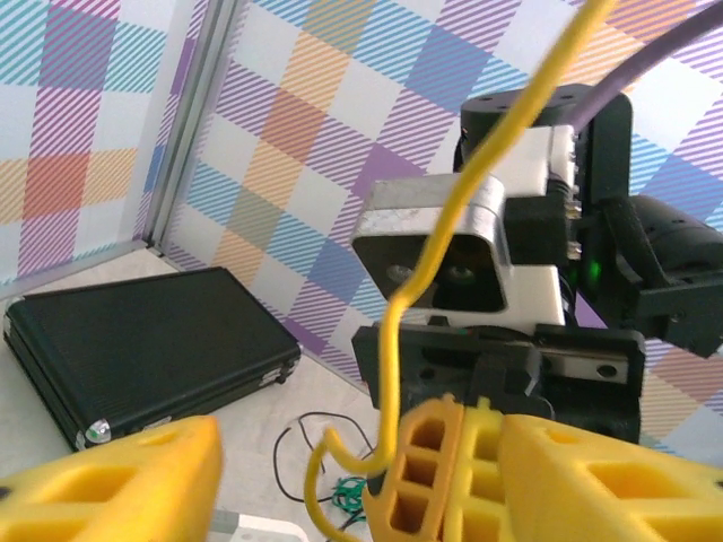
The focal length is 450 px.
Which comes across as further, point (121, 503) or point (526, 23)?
point (526, 23)

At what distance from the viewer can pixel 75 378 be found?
1.419ft

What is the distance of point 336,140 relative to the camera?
2.260 ft

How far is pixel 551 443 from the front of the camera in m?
0.076

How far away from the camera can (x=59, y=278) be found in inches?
25.27

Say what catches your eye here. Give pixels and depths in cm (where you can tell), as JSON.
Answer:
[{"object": "yellow cable", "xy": [452, 216]}, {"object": "black case", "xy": [137, 340], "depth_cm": 50.7}]

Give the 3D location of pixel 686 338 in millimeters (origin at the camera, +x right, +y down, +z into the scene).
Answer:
(152, 30, 202)

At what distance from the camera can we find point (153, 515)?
65 mm

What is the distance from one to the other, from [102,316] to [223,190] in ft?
1.096

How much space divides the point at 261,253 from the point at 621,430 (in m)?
0.700

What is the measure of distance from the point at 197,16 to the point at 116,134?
0.686 ft

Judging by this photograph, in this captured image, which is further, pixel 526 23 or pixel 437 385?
pixel 526 23

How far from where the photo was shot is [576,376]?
0.506ft

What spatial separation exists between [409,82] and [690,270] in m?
0.512

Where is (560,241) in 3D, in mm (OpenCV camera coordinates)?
(56, -8, 119)

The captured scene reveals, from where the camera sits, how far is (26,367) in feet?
1.528

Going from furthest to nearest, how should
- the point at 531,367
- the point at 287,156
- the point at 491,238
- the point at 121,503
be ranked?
the point at 287,156
the point at 531,367
the point at 491,238
the point at 121,503

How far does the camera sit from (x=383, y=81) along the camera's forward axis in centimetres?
64.0
